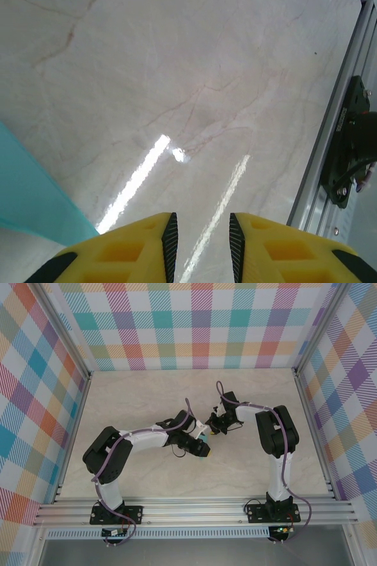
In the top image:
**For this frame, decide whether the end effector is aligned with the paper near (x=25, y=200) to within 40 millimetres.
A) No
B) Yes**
A

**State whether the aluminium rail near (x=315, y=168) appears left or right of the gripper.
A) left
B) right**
B

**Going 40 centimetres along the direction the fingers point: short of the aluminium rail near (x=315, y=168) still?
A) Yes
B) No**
B

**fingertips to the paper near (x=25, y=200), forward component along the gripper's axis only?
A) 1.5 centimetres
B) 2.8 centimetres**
A

